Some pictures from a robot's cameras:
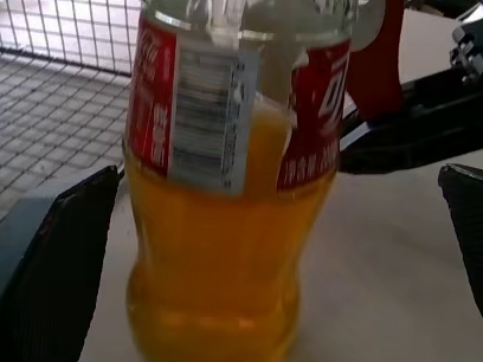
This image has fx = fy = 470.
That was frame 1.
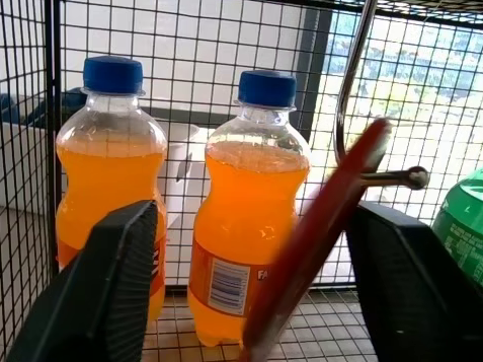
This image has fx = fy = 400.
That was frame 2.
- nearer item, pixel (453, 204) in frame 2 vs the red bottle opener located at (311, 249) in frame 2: the red bottle opener located at (311, 249) in frame 2
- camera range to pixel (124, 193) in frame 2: 20.5 centimetres
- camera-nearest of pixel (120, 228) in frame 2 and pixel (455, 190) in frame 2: pixel (120, 228) in frame 2
